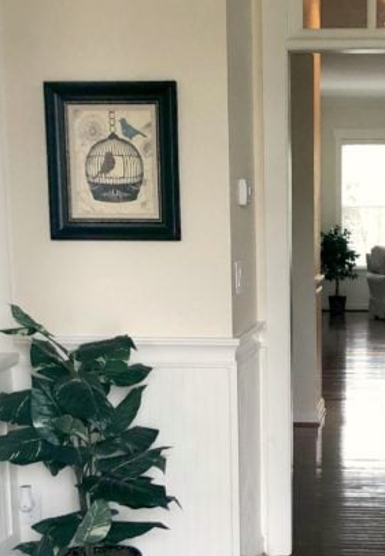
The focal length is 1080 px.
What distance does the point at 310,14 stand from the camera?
4.67 meters

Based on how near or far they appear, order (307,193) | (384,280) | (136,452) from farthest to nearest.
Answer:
(384,280)
(307,193)
(136,452)

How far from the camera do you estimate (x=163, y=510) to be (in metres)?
3.98

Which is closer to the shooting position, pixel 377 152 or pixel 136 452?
pixel 136 452

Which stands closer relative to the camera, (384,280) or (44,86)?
(44,86)

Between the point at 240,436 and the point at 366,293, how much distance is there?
1040 centimetres

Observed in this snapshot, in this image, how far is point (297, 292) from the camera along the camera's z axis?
737 centimetres

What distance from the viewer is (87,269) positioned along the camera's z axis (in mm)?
4007

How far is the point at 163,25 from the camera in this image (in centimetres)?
392

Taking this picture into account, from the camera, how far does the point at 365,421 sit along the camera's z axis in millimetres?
7367

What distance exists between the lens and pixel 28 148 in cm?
404

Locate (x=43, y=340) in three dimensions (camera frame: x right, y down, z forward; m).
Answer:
(-0.54, 0.23, 3.95)

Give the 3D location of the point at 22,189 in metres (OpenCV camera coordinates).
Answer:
(-0.62, -0.32, 4.05)

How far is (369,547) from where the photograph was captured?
466 cm

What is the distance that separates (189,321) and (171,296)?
110mm

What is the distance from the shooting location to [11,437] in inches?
140

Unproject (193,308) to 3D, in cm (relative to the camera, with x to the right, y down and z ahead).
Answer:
(1, 11, 393)

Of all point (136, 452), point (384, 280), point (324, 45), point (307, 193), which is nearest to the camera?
point (136, 452)

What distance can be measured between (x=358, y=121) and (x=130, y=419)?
427 inches

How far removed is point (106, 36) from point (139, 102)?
260 mm

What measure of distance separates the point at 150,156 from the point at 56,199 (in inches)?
14.7

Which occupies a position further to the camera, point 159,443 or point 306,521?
point 306,521

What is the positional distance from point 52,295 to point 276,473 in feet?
4.15
